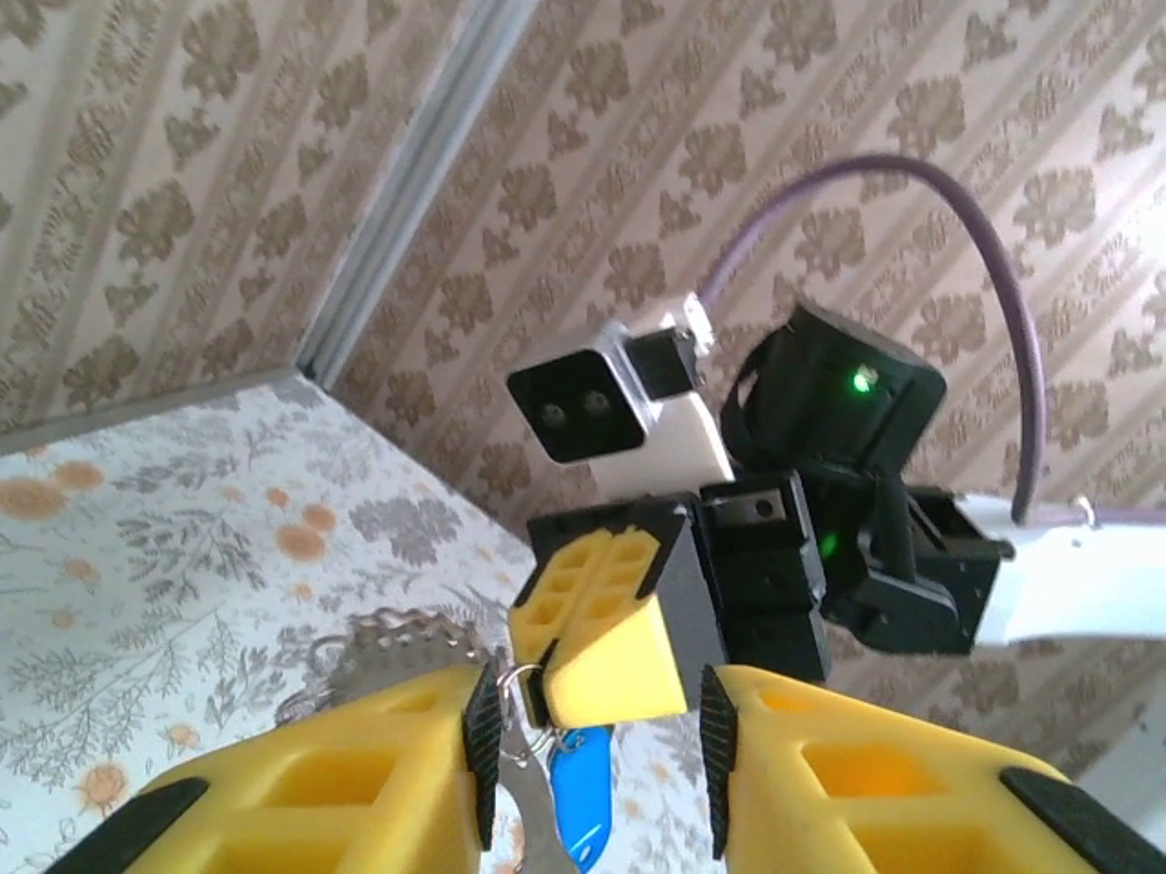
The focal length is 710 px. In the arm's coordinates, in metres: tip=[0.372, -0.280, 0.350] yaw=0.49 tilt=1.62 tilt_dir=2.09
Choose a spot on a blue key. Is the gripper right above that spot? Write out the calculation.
Blue key: pixel (580, 802)
Where the gripper would land: below the image
Offset right in the image ≈ 0.046 m
Offset up in the image ≈ 0.066 m
Image right, in the arm's axes = (cos(yaw), sin(yaw)) = (cos(0.49), sin(0.49)) = (0.882, 0.471)
Image up, in the arm's axes = (-sin(yaw), cos(yaw)) = (-0.471, 0.882)
Move = offset right × image right + offset up × image up = 0.046 × (0.882, 0.471) + 0.066 × (-0.471, 0.882) = (0.009, 0.080) m
Target = tip + move = (0.372, -0.280) + (0.009, 0.080) = (0.381, -0.200) m
Length of the move = √(0.009² + 0.080²) = 0.081 m
Lined up (within 0.02 m)? 0.081 ≥ 0.02, so no
